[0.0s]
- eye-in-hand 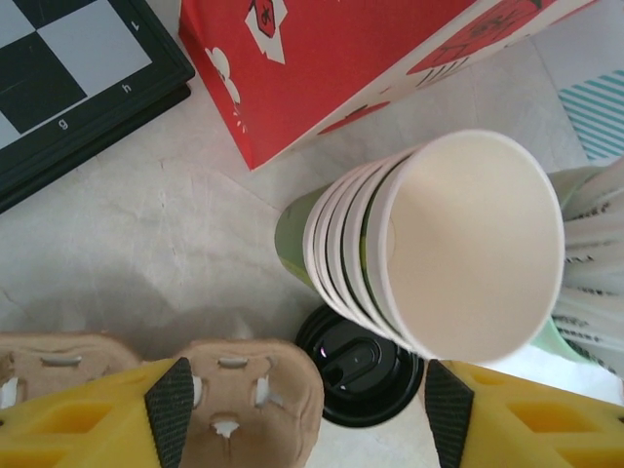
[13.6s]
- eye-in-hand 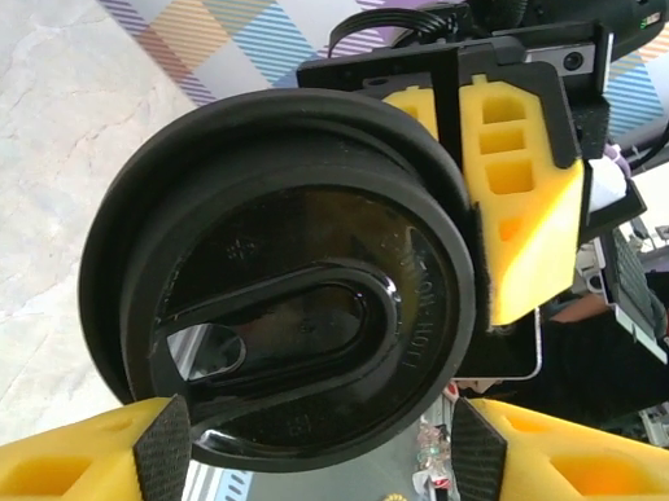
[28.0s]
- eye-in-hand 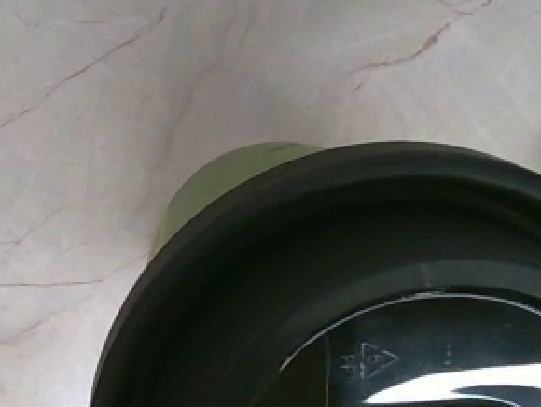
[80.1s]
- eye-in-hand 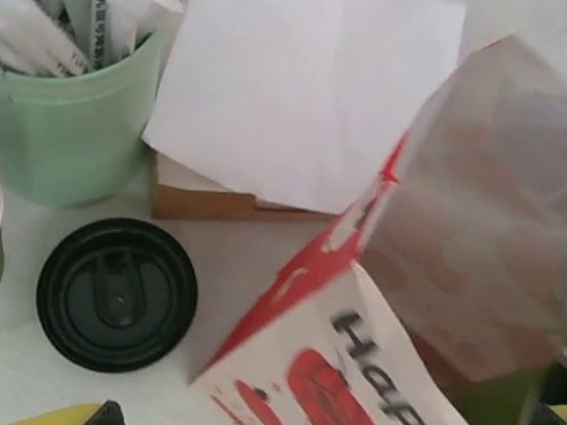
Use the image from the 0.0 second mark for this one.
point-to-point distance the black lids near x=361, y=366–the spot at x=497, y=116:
0.270 meters.
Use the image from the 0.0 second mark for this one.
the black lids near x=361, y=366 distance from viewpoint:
0.296 meters.
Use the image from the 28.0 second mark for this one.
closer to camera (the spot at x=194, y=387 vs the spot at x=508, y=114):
The spot at x=194, y=387.
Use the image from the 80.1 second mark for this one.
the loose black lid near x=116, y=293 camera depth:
0.393 meters.
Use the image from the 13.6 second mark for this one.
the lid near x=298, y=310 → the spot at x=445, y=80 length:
0.092 meters.
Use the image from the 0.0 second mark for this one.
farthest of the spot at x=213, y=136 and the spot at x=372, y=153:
The spot at x=372, y=153.
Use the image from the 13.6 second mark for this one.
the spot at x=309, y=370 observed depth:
0.107 meters.
